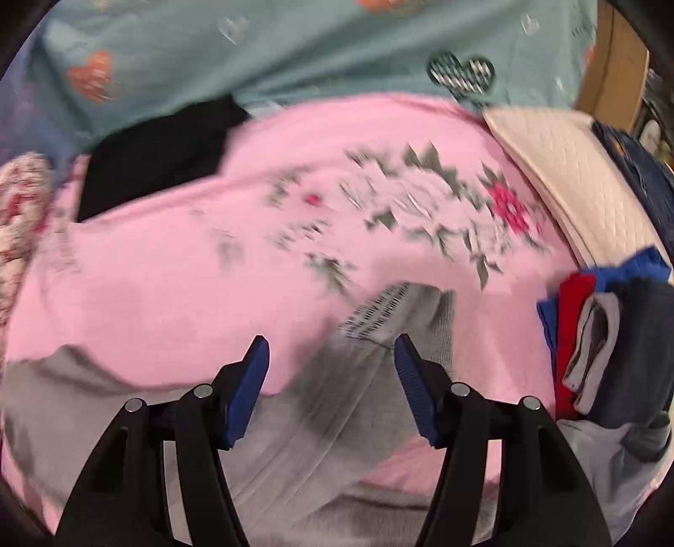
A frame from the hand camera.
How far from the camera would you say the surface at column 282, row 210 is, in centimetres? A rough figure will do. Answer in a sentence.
From where the picture was taken, the surface at column 282, row 210 is about 25cm away.

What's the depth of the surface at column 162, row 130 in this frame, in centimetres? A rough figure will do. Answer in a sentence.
In camera coordinates, the surface at column 162, row 130 has a depth of 27cm.

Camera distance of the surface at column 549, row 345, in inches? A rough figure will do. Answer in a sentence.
The surface at column 549, row 345 appears at a camera distance of 7in.

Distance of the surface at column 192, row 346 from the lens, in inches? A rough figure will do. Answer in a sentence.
The distance between the lens and the surface at column 192, row 346 is 7in.

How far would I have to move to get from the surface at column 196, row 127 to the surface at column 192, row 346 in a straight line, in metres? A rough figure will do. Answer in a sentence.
A string stretched from the surface at column 196, row 127 to the surface at column 192, row 346 would measure 0.26m.

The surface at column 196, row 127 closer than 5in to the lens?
No.

